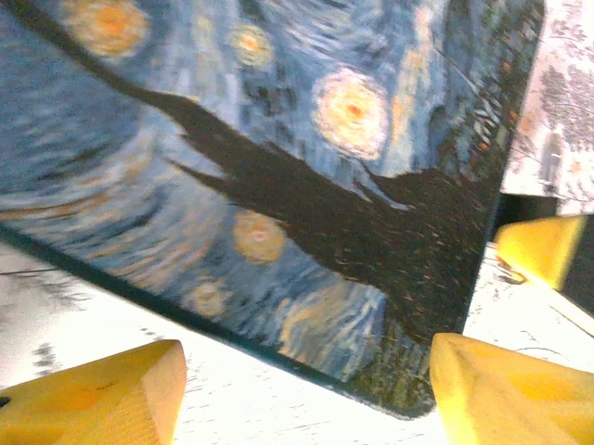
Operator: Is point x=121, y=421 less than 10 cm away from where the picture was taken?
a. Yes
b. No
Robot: a
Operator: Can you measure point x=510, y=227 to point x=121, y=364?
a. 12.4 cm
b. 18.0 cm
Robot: b
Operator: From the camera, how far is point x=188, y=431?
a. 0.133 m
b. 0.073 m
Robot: a
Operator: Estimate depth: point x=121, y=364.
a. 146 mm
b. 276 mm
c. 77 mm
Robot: c
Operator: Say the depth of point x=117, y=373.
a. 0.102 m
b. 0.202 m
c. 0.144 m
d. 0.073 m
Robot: d
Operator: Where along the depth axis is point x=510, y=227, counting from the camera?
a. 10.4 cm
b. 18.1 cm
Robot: b
